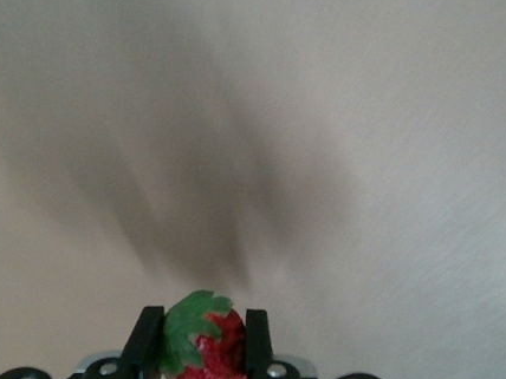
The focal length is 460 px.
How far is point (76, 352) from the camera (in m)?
0.205
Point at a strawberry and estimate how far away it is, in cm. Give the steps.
Location: (201, 354)
Opposite edges: (162, 344), (244, 344)
Size in pixels = 244 - 162 = 82 px
Actual size ≈ 2.5 cm
Distance = focal length · actual size / size in pixels = 460 · 2.5 / 82 = 14.0 cm
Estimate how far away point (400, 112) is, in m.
0.162
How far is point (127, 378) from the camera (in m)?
0.115
